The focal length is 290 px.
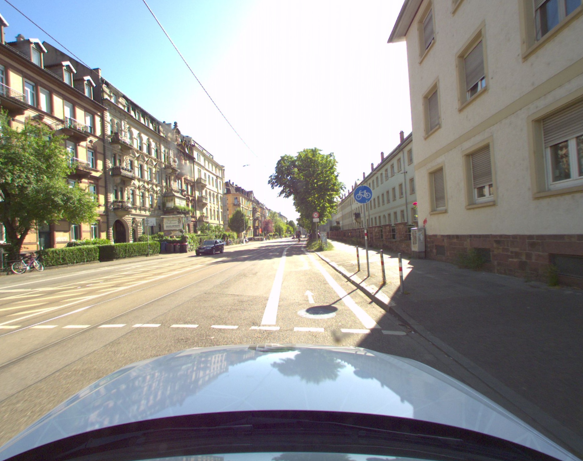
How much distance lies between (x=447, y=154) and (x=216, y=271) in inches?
404

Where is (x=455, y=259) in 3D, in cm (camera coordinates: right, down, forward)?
(517, 93, 979)

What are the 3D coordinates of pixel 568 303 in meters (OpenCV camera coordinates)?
(4.53, 1.19, 5.22)

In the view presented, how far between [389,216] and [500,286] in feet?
115

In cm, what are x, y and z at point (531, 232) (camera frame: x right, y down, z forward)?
(531, 4, 701)

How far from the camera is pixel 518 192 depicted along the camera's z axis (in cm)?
731

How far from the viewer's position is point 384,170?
41.8m

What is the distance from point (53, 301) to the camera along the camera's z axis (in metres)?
7.77

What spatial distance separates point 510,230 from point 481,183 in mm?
1939

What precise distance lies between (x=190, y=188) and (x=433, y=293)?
5211cm

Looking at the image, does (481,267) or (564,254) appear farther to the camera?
(481,267)

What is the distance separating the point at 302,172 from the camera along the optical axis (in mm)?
30850

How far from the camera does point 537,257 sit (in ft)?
22.2

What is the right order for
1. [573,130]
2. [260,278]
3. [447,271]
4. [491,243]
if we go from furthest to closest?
[260,278]
[447,271]
[491,243]
[573,130]

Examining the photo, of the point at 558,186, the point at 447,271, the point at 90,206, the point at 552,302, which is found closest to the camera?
the point at 552,302

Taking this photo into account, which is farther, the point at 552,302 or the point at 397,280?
the point at 397,280

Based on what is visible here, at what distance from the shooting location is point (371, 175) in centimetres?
4819

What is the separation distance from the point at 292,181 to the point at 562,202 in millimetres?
31671

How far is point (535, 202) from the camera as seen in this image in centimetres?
682

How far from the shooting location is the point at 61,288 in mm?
10107

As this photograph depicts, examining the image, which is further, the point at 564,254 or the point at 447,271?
the point at 447,271

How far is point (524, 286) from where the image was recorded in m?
6.59

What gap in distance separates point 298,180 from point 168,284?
27626 millimetres
